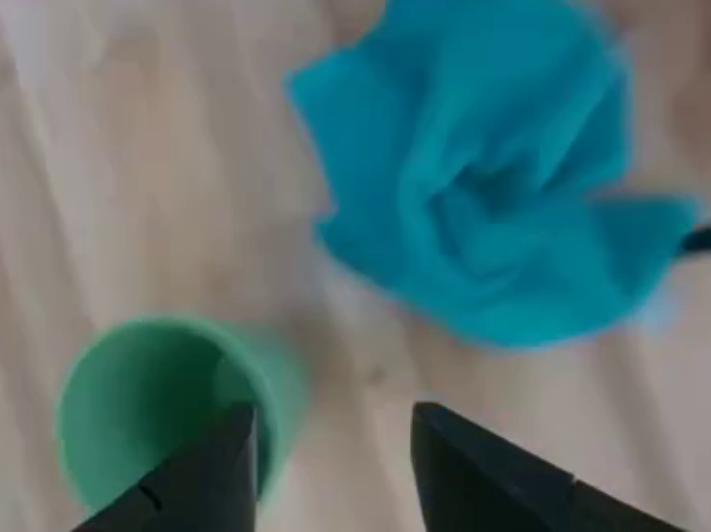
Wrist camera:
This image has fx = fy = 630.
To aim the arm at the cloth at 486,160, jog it 74 mm right and 25 mm up.
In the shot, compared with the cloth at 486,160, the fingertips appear lower.
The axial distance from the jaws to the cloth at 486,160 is 180 mm.
